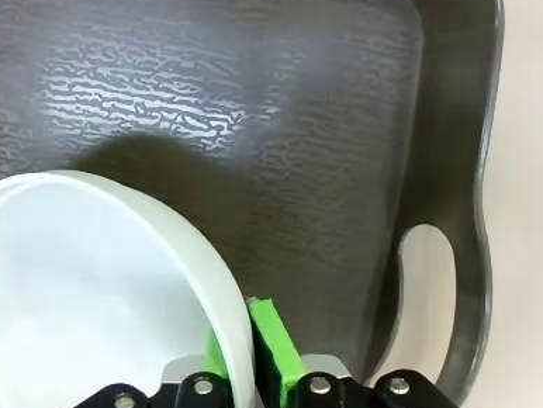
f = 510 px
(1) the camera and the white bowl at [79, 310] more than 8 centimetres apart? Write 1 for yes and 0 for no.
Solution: 1
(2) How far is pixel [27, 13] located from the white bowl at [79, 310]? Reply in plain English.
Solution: Between pixel [27, 13] and the white bowl at [79, 310], the distance is 11.2 centimetres.
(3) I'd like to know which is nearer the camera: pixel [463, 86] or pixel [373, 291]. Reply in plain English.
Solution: Between pixel [463, 86] and pixel [373, 291], the one more in the foreground is pixel [463, 86].
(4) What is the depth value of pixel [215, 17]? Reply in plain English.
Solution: Measured from the camera, pixel [215, 17] is 16.4 centimetres away.
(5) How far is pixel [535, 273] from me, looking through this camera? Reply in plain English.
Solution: The range from the camera to pixel [535, 273] is 19.6 centimetres.
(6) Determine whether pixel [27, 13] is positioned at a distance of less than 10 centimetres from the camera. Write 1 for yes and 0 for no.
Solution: 0
